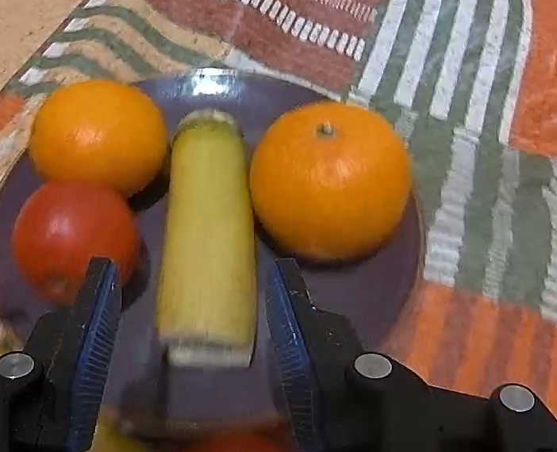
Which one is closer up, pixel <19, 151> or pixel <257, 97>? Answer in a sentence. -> Looking at pixel <19, 151> and pixel <257, 97>, what sits nearer the lens is pixel <19, 151>.
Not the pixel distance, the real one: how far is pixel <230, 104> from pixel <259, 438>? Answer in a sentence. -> The distance separating pixel <230, 104> and pixel <259, 438> is roughly 17.1 centimeters.
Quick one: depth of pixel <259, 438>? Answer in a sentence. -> Relative to the camera, pixel <259, 438> sits at a depth of 15.2 centimeters.
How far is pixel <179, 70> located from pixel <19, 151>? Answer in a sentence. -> A straight line from pixel <179, 70> to pixel <19, 151> would be 11.0 centimeters long.
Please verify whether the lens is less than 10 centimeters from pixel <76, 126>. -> nope
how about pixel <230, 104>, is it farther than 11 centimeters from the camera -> yep
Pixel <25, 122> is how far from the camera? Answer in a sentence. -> Seen from the camera, pixel <25, 122> lies at a depth of 23.2 centimeters.
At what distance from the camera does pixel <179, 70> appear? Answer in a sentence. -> Along the camera's viewing axis, pixel <179, 70> is 28.2 centimeters out.
